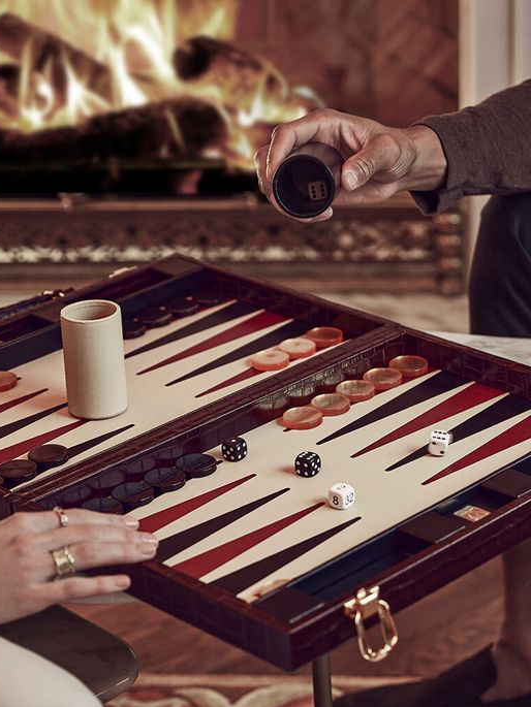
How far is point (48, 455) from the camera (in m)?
2.097
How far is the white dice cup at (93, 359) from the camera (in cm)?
216.3
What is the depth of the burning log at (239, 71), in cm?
343.9
